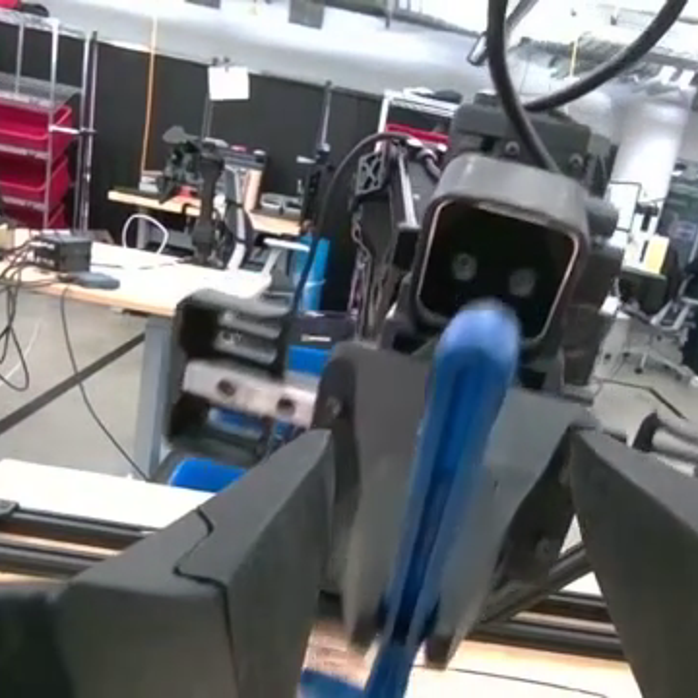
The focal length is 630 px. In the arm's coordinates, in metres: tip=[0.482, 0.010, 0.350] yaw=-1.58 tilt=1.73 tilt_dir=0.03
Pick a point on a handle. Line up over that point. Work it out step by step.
Handle: pixel (452, 446)
Spot straight below the gripper: (421, 613)
Error right in the image ≈ -0.005 m (measured in the arm's xy plane; from this camera angle, the point appears right of the landing spot)
Error up in the image ≈ -0.020 m (measured in the arm's xy plane; from this camera angle, the point appears above the landing spot)
Image right, in the arm's axes = (cos(yaw), sin(yaw)) = (cos(-1.58), sin(-1.58)) = (-0.009, -1.000)
Image up, in the arm's axes = (-sin(yaw), cos(yaw)) = (1.000, -0.009)
Move = error right × image right + error up × image up = -0.005 × (-0.009, -1.000) + (-0.020) × (1.000, -0.009) = (-0.020, 0.005) m
Target = tip + move = (0.482, 0.010) + (-0.020, 0.005) = (0.462, 0.015) m
Distance to move = √((-0.020)² + 0.005²) = 0.021 m
Lined up before the move (within 0.02 m)? 0.021 ≥ 0.02, so no
